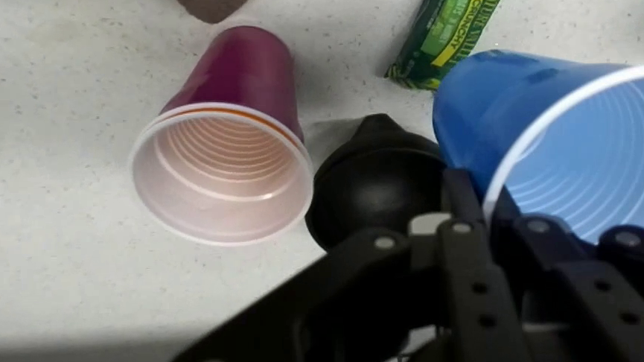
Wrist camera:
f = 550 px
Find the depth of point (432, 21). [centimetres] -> 33.4 centimetres.
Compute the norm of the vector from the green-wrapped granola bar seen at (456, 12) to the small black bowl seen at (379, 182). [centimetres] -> 14.3 centimetres.
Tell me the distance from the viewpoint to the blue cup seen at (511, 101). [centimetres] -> 15.5 centimetres.
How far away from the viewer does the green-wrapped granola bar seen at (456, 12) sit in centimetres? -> 32.5 centimetres.
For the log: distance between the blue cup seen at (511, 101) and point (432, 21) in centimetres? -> 19.6 centimetres.
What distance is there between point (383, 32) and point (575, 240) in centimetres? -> 26.9 centimetres.
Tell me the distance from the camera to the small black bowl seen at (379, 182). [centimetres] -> 41.5 centimetres.
